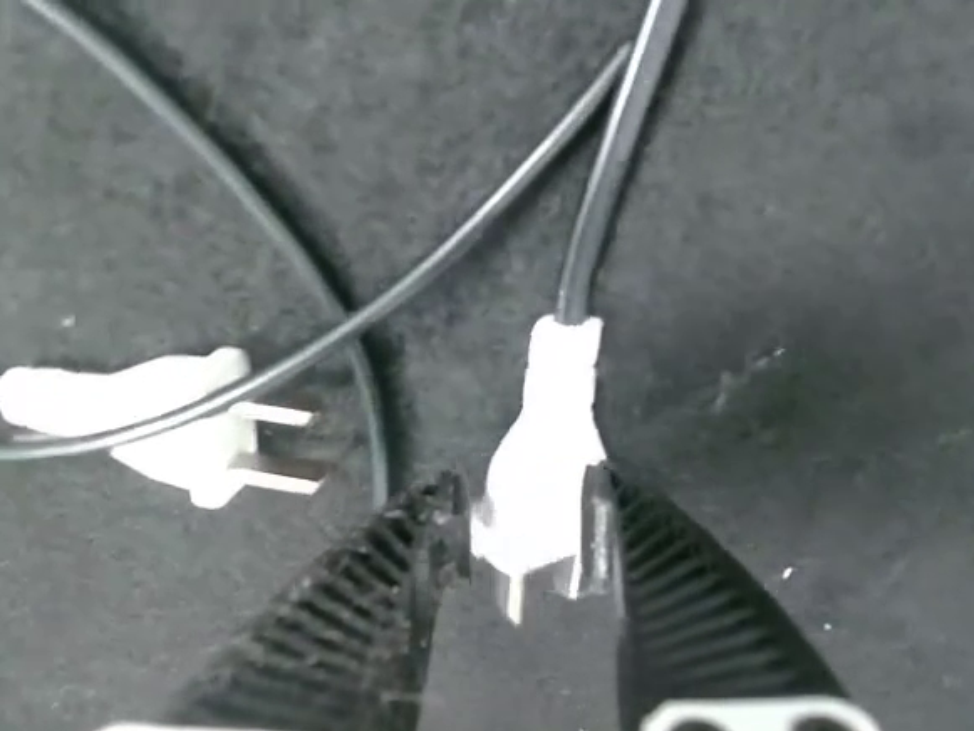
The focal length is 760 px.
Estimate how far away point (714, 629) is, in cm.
9.1
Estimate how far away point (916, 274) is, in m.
0.100
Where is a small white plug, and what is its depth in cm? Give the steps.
Location: (527, 518)
Endpoints: (494, 455), (584, 477)
Apparent size = sqrt((584 - 494)^2 + (477 - 455)^2) = 93 px
True size ≈ 1.5 cm
Depth = focal length * true size / apparent size = 760 * 1.5 / 93 = 12.3 cm
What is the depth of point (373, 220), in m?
0.104
